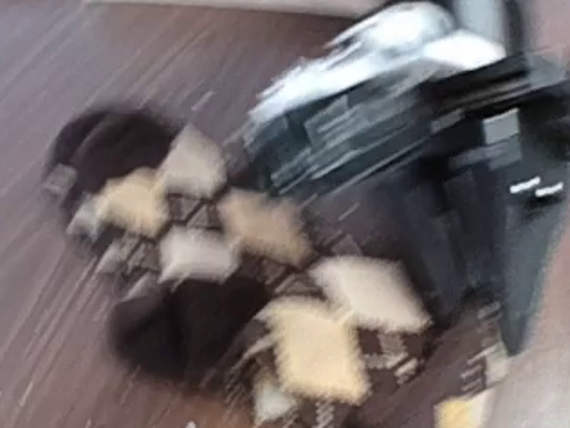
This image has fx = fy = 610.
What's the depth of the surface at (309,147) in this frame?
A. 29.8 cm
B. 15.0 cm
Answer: B. 15.0 cm
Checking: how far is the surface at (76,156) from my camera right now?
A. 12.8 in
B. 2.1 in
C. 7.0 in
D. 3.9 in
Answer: A. 12.8 in
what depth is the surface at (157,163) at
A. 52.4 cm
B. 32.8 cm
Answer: B. 32.8 cm
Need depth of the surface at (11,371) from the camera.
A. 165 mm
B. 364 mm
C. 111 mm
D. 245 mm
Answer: D. 245 mm
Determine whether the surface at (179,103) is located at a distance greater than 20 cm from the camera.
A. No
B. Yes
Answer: B. Yes
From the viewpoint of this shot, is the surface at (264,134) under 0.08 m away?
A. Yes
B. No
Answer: B. No
